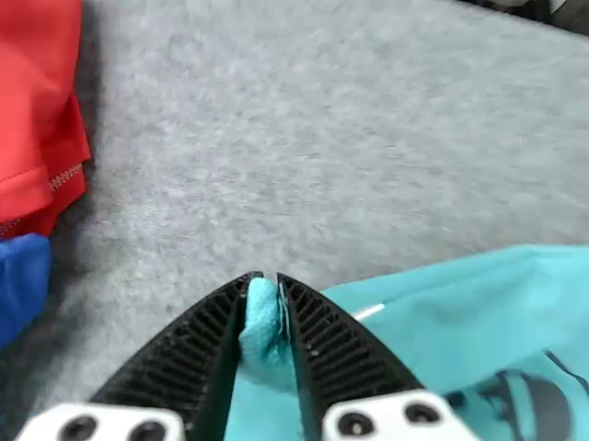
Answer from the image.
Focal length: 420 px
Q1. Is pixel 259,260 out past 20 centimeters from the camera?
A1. Yes.

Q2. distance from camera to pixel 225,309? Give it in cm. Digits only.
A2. 12

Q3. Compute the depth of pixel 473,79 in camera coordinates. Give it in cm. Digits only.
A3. 31

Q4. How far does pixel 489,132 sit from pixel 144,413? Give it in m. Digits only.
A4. 0.29

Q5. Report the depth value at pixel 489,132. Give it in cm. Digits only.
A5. 29

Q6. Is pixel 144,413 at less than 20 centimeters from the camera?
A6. Yes.

